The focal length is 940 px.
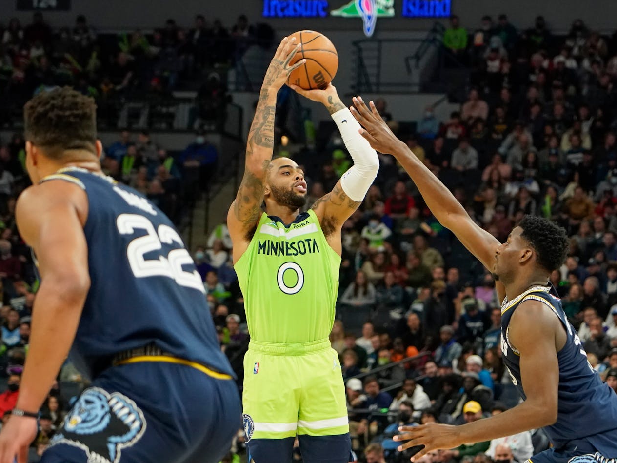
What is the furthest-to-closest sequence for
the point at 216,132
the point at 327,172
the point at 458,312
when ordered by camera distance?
the point at 216,132, the point at 327,172, the point at 458,312

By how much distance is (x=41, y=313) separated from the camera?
302 centimetres

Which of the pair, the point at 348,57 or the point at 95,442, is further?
the point at 348,57

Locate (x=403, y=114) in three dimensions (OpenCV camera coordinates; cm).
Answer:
(227, -280, 2259)

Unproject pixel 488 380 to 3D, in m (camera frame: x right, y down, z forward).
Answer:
(2.34, 1.94, 12.29)

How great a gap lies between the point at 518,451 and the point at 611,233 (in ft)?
18.1

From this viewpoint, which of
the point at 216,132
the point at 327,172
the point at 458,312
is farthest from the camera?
the point at 216,132

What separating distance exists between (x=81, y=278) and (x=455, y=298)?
11.9 metres

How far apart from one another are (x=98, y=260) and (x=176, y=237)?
409 millimetres

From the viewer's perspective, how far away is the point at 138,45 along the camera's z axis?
955 inches

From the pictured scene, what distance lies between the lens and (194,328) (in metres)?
3.42

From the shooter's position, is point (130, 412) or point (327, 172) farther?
point (327, 172)

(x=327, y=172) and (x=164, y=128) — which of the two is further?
(x=164, y=128)

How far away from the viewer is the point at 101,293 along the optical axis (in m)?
3.26

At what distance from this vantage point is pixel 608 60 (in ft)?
70.4

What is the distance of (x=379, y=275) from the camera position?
16.0m

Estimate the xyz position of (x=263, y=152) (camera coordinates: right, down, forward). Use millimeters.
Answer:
(-279, -485, 5790)

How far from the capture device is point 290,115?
23153mm

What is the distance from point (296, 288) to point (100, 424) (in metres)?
2.72

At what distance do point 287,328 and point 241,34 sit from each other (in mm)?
19118

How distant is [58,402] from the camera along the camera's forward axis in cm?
1299

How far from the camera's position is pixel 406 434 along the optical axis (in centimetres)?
459

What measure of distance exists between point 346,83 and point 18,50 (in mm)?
8493
